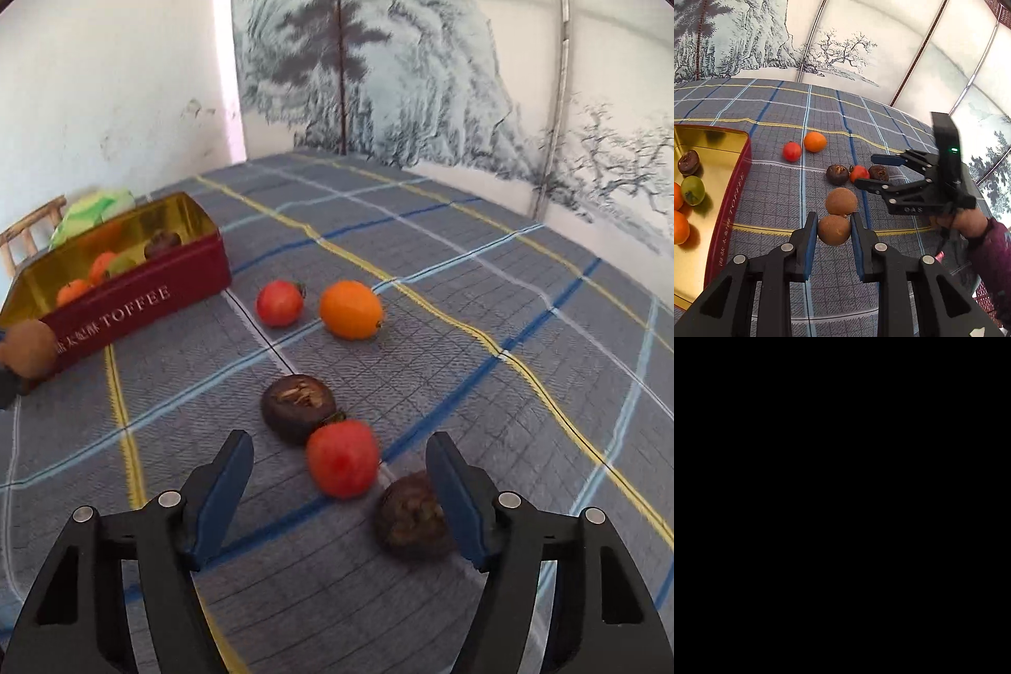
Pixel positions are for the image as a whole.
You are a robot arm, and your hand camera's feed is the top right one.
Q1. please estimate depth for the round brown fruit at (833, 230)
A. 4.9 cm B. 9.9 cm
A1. B

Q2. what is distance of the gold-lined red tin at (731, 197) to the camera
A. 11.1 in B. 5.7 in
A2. B

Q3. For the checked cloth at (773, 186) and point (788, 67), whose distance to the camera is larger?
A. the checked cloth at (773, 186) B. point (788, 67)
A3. B

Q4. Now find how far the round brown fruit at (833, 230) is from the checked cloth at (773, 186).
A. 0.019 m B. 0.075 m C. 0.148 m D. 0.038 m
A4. C

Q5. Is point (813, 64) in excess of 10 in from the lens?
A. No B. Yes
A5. B

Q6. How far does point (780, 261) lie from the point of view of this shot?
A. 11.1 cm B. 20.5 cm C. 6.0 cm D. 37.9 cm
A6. C

